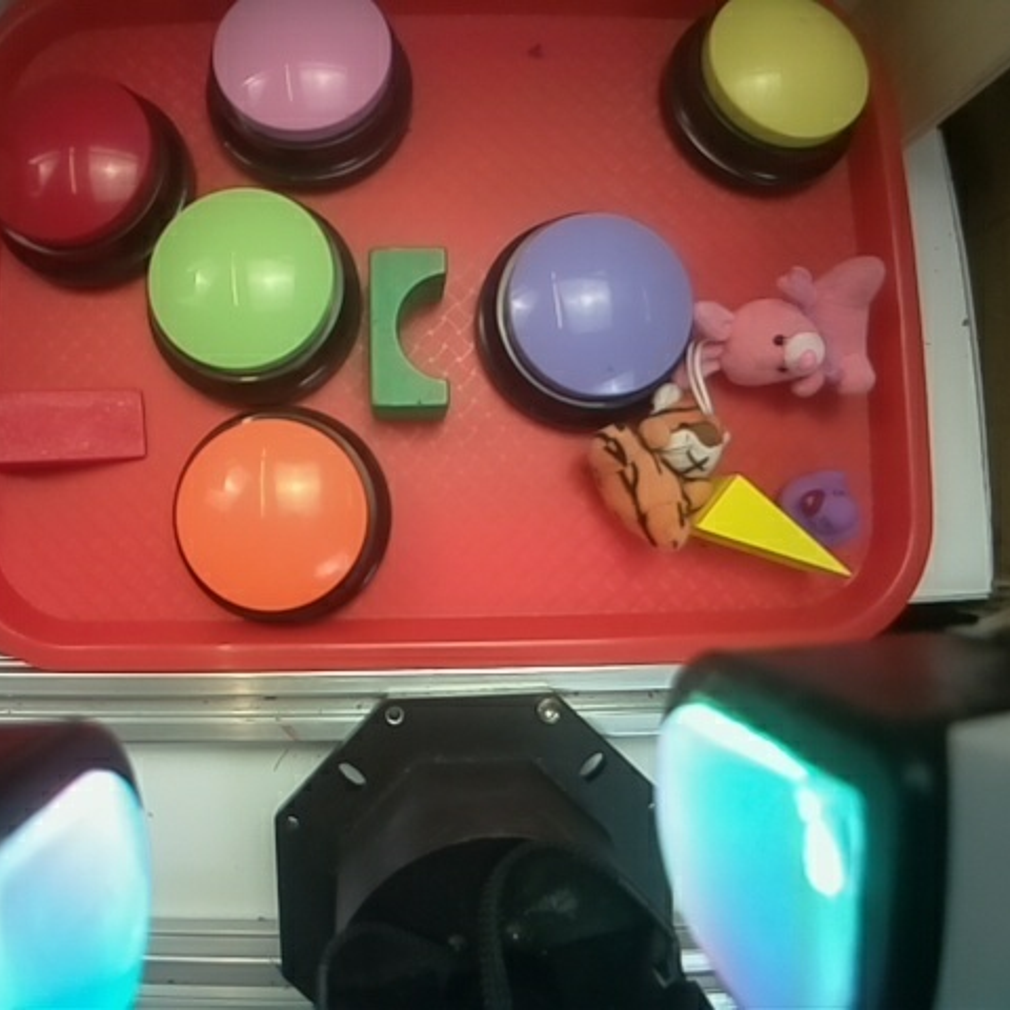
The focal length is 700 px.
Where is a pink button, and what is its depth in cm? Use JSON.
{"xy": [299, 64], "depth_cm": 26.5}
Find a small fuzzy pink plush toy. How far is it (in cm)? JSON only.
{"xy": [804, 337], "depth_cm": 25.9}
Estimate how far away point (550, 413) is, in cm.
27.9
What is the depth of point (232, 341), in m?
0.261
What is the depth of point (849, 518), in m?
0.271
